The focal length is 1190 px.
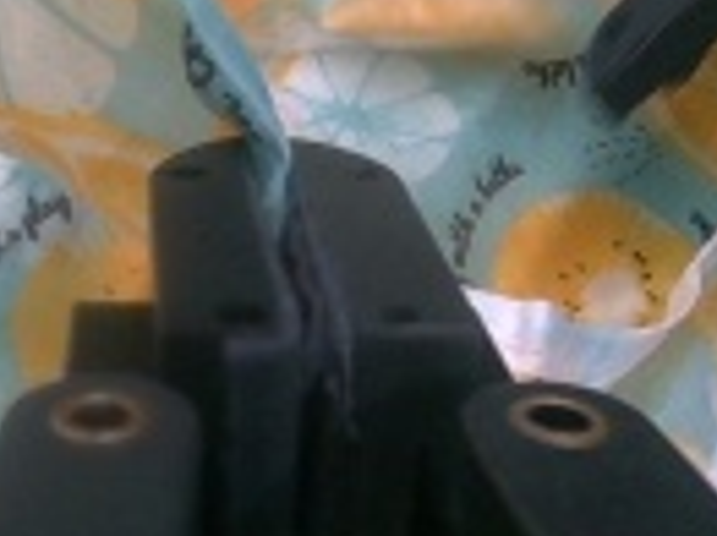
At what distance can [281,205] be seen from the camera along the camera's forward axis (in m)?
0.118

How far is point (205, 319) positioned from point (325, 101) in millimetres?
152

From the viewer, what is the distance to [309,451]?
9.4cm

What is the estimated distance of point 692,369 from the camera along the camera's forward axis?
0.741 feet

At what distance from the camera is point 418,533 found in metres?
0.091

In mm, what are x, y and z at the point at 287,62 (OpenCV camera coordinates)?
(-15, -41, 243)

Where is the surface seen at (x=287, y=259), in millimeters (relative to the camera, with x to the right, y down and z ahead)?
(-7, -1, 107)

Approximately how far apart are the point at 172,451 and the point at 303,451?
1.8 centimetres

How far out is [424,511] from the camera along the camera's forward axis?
0.295 feet

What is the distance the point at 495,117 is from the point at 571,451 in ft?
0.553

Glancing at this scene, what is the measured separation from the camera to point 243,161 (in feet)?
0.415

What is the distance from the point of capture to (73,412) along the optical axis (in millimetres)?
82

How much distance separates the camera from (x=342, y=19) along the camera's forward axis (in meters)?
0.245

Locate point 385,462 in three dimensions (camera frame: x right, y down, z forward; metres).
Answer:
(0.002, 0.015, 0.091)

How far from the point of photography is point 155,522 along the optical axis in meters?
0.070

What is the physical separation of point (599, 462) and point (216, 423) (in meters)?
0.028
